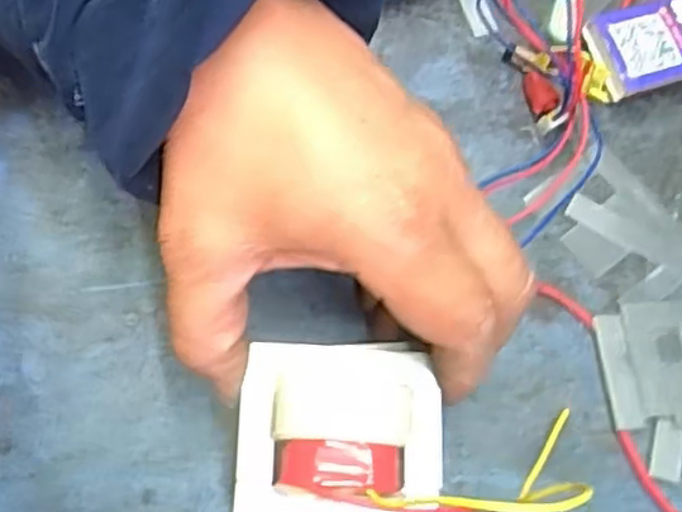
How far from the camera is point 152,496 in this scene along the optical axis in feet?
0.900

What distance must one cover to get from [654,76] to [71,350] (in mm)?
263

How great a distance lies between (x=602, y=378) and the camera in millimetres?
302

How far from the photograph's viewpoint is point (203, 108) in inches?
8.62

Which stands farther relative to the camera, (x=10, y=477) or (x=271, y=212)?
(x=10, y=477)

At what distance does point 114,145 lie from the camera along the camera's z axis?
218 millimetres

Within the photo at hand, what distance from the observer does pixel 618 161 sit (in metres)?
0.329

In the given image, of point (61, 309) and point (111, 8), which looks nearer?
point (111, 8)

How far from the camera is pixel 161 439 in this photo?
0.922ft

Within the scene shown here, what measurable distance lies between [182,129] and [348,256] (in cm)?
6.3

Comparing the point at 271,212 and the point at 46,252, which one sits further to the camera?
the point at 46,252

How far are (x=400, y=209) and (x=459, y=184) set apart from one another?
0.027 metres

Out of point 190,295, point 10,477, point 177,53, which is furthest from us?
point 10,477

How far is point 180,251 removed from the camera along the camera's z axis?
0.746 feet

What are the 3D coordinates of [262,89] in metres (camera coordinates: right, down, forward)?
(-0.023, -0.048, 0.217)

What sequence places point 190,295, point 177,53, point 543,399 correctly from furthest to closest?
1. point 543,399
2. point 190,295
3. point 177,53

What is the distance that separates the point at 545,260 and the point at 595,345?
1.50 inches

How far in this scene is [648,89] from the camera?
33.1cm

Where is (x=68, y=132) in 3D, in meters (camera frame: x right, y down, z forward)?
(-0.116, -0.053, 0.313)

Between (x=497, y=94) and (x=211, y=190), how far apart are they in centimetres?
16.3

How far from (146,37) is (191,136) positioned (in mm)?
31

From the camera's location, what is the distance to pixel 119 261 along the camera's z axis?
29.9 cm

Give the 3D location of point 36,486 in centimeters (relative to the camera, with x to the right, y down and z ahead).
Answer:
(-11.3, 8.5, 27.1)
